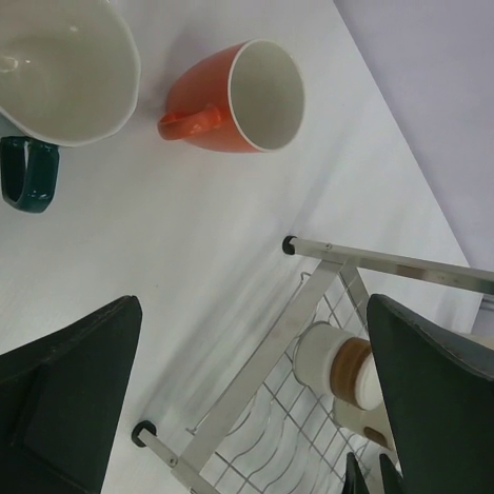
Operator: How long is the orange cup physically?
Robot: 4.5 inches
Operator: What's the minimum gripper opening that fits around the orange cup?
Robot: 2.9 inches
